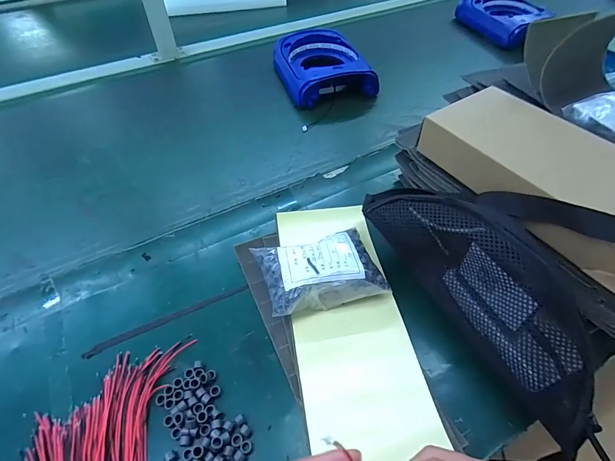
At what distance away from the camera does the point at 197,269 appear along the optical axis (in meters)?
0.44

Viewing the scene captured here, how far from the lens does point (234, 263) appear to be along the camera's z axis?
444 mm

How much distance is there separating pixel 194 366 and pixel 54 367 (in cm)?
14.7

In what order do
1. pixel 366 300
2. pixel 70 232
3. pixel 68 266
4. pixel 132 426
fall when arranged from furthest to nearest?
pixel 70 232 → pixel 68 266 → pixel 366 300 → pixel 132 426

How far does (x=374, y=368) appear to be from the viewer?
357 mm

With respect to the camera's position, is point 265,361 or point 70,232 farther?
point 70,232

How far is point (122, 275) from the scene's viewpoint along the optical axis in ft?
1.43

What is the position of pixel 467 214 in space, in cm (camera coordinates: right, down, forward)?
(15.7, -1.6, 34.3)

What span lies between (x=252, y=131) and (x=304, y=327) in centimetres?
41.7

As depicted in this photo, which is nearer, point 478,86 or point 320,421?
point 320,421

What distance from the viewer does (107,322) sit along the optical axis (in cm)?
39.7

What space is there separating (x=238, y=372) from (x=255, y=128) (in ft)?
1.51

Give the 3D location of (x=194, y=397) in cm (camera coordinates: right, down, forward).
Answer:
(-10.9, 16.1, 33.6)

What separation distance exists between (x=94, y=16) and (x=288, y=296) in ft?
4.02

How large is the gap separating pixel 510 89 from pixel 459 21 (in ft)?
1.75

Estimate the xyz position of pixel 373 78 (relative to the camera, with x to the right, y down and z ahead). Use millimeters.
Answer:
(125, -288, 661)

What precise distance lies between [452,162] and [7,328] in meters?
0.55

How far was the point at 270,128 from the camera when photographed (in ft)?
2.17

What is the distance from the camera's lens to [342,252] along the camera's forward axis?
387mm

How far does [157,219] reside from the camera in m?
0.50

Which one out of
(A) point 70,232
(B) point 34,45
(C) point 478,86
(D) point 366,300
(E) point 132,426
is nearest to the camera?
(E) point 132,426

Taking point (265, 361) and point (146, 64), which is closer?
point (265, 361)

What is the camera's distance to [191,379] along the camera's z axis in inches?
13.69
